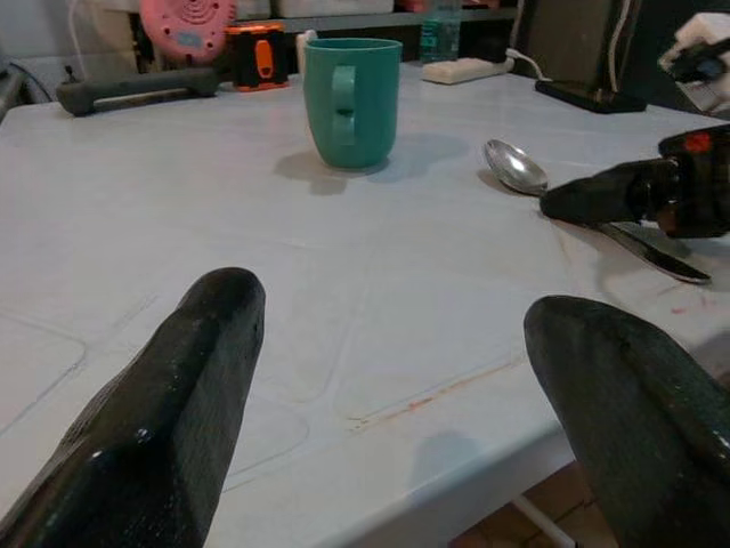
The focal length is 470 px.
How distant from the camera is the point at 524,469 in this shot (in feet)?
0.58

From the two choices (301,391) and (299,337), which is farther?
(299,337)

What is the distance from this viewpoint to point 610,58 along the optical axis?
821mm

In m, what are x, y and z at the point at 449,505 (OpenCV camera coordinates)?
(0.028, 0.082, 0.161)

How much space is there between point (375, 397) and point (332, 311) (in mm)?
60

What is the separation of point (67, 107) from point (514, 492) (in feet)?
2.18

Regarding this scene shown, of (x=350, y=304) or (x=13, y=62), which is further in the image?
(x=13, y=62)

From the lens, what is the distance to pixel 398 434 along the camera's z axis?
0.17 metres

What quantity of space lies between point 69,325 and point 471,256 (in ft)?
0.71

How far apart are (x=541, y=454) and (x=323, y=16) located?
831mm

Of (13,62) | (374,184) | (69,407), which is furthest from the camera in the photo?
(13,62)

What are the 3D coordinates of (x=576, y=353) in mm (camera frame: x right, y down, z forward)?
(38, 15, 83)

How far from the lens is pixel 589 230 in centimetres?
29.9

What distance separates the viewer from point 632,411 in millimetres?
67

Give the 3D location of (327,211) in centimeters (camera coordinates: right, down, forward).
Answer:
(-2.9, -4.2, 32.8)

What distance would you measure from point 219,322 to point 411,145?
40.4 centimetres

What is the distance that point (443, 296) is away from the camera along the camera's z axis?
241 millimetres

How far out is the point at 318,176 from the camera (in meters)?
0.39

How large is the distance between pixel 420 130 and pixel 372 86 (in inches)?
6.39

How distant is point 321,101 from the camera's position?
0.36 m

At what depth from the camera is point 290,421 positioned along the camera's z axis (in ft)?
0.57

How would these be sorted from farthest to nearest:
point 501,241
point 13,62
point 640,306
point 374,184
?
point 13,62 → point 374,184 → point 501,241 → point 640,306

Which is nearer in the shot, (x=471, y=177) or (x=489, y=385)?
(x=489, y=385)
